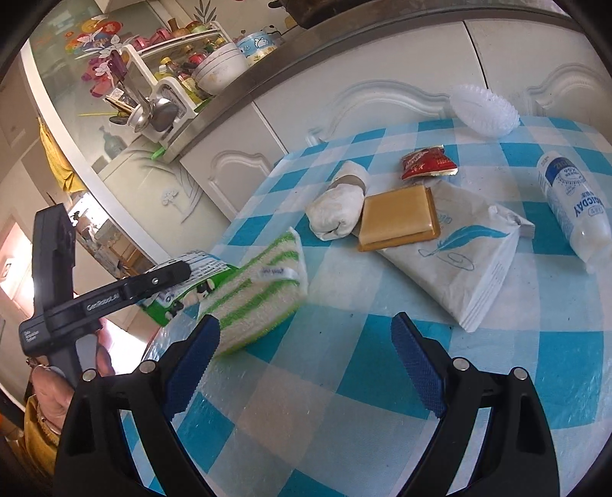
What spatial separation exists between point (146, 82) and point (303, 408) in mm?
777

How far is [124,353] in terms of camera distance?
1.666 meters

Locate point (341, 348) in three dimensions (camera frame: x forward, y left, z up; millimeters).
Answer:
(140, -21, -61)

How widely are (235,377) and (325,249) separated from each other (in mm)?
135

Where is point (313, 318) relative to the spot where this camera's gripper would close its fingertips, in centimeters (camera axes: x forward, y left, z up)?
(3.8, -0.3, -1.1)

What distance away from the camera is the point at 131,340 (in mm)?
1733

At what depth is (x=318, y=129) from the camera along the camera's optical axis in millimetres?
400

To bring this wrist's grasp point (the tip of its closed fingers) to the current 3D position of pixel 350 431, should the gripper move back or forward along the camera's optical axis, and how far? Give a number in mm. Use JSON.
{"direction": "back", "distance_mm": 29}

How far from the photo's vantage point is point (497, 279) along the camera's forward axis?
0.101m

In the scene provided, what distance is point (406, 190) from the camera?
0.176 m

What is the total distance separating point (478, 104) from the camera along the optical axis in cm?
17.8

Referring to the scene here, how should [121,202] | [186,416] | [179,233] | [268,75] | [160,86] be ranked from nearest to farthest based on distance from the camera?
[186,416] → [268,75] → [160,86] → [121,202] → [179,233]

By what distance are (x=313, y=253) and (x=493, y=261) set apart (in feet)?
0.494

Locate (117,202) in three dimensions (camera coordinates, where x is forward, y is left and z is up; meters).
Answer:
(0.544, 0.594, 0.158)

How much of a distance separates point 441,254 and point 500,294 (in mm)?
47

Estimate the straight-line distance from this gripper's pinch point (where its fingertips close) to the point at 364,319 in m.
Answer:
0.040

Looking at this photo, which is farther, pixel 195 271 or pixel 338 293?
pixel 195 271

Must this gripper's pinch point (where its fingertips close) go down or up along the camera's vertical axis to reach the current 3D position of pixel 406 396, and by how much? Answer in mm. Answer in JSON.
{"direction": "down", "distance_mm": 40}

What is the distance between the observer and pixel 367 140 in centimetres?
33.7

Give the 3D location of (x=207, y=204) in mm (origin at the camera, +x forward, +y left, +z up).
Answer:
(832, 385, 186)

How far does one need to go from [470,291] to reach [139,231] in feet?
2.658

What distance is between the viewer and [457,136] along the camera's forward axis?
0.229 m

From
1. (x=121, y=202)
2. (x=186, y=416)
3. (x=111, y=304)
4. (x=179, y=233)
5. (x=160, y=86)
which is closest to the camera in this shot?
(x=111, y=304)

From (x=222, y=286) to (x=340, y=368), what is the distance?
0.126m

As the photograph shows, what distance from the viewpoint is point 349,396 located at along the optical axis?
0.116 meters

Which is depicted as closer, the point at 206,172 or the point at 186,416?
the point at 186,416

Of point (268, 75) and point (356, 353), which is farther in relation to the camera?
point (268, 75)
